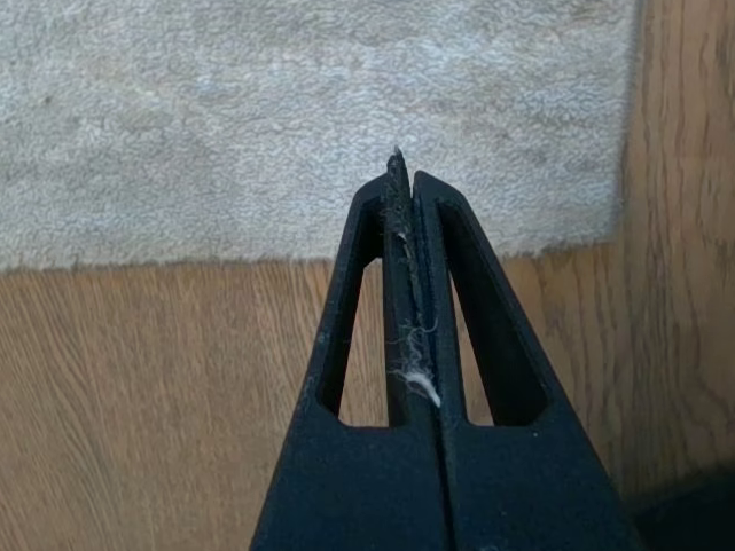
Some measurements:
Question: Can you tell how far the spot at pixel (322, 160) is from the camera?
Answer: Approximately 0.441 meters.

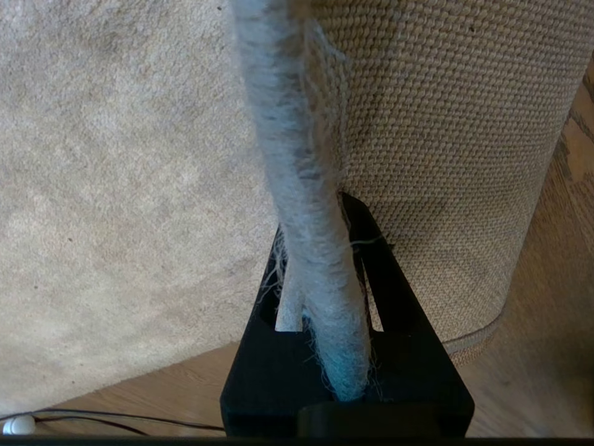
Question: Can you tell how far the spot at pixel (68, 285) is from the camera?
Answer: Approximately 0.446 meters.

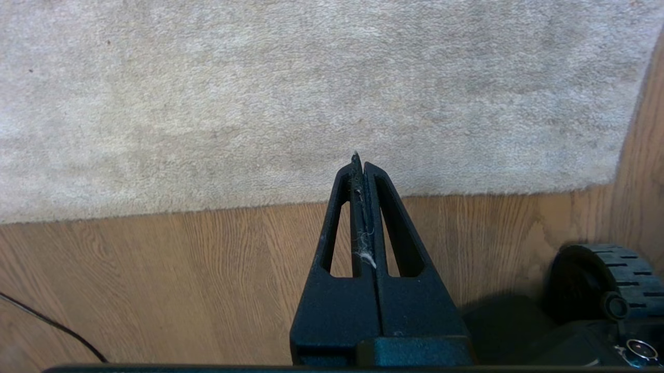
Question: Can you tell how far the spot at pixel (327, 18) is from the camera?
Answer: Approximately 0.382 meters.

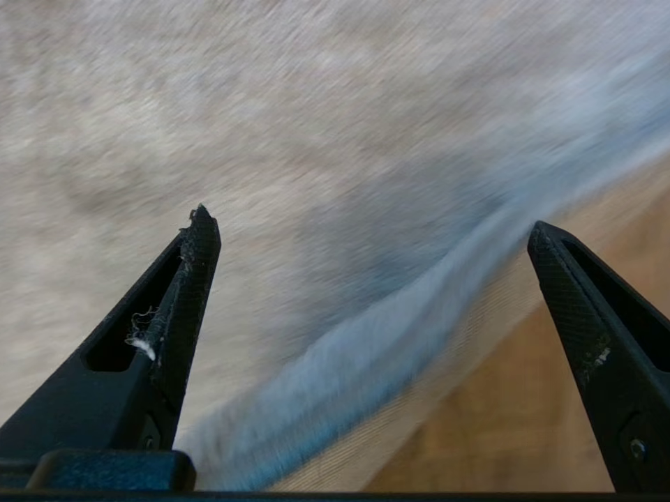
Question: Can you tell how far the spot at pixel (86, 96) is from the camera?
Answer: Approximately 0.281 meters.

